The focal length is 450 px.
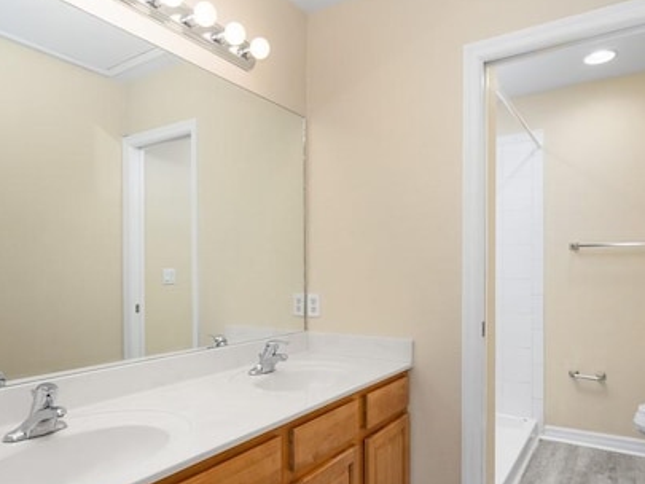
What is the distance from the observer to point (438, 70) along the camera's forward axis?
2.02m

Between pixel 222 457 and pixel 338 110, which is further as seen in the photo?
pixel 338 110

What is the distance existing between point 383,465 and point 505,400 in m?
2.05

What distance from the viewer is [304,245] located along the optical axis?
2328 mm

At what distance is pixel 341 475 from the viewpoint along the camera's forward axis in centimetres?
147

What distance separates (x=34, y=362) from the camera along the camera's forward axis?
1.22m

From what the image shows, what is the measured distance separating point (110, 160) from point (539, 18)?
166 centimetres

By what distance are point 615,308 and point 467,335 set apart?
1830 mm

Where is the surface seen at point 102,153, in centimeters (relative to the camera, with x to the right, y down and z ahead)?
(-71, -28, 147)

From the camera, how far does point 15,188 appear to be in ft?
4.06

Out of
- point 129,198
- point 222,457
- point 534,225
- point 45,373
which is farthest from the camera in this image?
point 534,225

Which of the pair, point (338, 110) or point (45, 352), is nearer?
point (45, 352)

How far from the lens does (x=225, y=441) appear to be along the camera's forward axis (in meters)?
1.02

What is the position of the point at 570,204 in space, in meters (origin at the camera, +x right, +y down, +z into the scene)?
(1.71, -0.25, 3.28)

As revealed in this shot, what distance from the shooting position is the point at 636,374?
3.00 meters

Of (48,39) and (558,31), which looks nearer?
(48,39)

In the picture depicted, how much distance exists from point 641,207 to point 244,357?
8.96 feet

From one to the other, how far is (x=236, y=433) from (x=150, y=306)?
70 centimetres

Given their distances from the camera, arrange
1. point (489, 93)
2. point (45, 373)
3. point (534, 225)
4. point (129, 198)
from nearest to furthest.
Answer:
1. point (45, 373)
2. point (129, 198)
3. point (489, 93)
4. point (534, 225)

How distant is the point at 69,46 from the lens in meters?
1.41

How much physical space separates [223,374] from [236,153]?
0.96 m

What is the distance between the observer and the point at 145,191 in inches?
62.4

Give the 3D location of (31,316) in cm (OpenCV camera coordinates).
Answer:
(-83, 21, 124)
